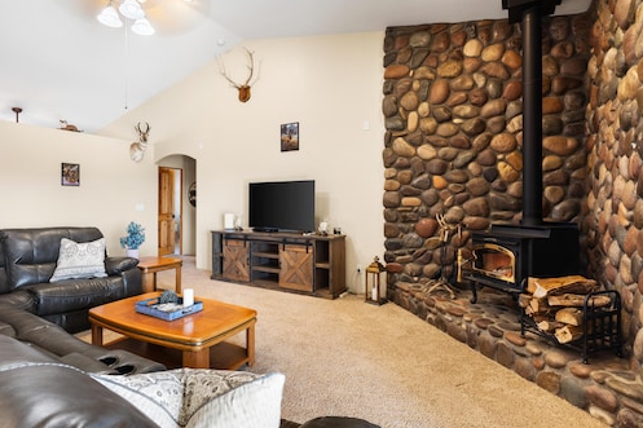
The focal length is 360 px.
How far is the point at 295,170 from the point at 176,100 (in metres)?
2.68

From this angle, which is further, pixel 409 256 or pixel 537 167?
pixel 409 256

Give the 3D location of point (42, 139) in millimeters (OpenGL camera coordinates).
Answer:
(-3742, 1004, -4584)

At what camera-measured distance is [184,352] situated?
216 centimetres

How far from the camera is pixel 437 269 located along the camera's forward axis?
4284mm

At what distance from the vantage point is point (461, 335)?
3220 millimetres

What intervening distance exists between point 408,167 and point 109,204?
448 cm

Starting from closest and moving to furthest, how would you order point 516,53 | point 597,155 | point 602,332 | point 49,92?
point 602,332 → point 597,155 → point 516,53 → point 49,92

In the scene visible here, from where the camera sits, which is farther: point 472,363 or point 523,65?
point 523,65

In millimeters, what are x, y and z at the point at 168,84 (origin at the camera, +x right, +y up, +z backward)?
(-2614, 2211, -5960)

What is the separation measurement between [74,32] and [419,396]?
520 centimetres

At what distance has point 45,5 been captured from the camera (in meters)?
3.63

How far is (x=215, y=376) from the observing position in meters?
0.93

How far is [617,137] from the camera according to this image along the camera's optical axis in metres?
2.71

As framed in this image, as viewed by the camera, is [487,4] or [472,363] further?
[487,4]

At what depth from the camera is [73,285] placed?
3.15 metres

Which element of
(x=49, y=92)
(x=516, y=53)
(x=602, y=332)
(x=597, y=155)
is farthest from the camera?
(x=49, y=92)

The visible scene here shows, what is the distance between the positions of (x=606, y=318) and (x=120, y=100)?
6.89m

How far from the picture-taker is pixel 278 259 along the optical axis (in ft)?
16.2

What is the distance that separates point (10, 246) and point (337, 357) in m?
3.10

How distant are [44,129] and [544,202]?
20.0 ft

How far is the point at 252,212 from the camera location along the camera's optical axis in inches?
205

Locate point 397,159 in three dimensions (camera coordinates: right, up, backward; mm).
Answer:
(897, 656, -4405)
